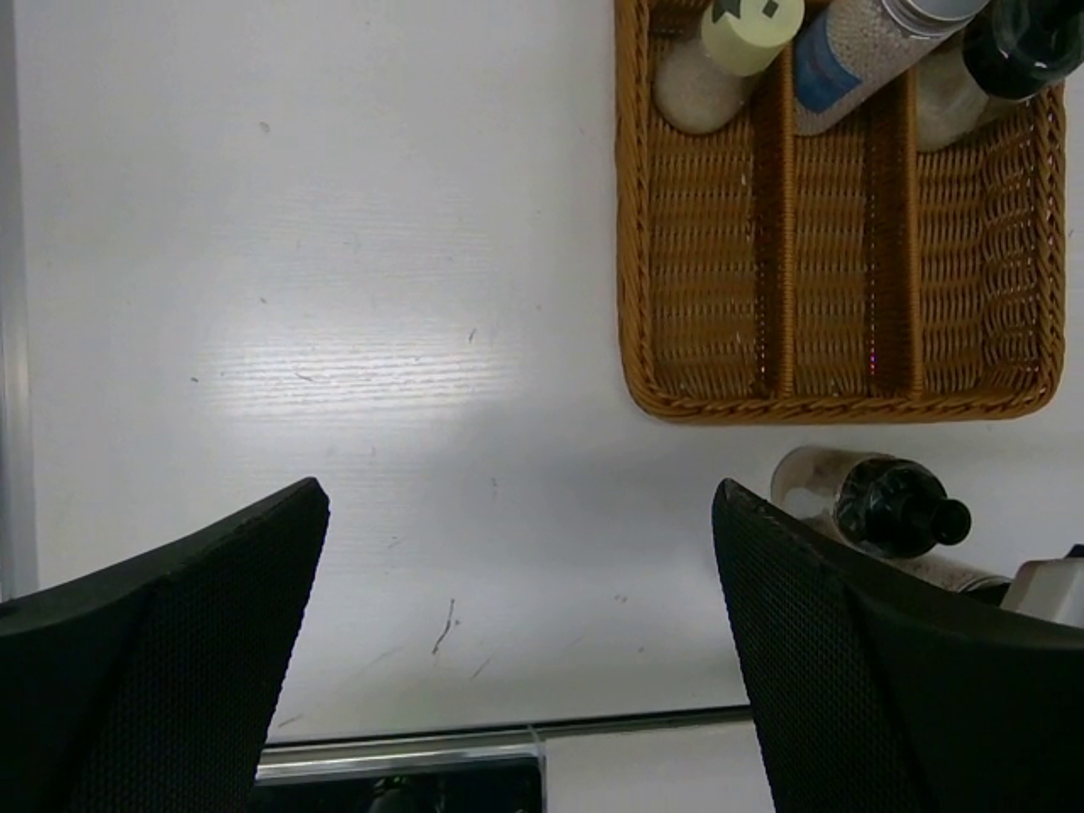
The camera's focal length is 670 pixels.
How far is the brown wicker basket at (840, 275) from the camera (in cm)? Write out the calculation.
Physical size ~ 29.6 cm
Opposite edges: (619, 211), (1061, 211)
Size in the image = 1061 - 619 = 442 px
Distance = focal length * physical size / size in the image = 670 * 29.6 / 442 = 44.9 cm
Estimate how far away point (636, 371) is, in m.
0.409
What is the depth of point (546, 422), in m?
0.464
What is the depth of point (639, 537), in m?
0.472
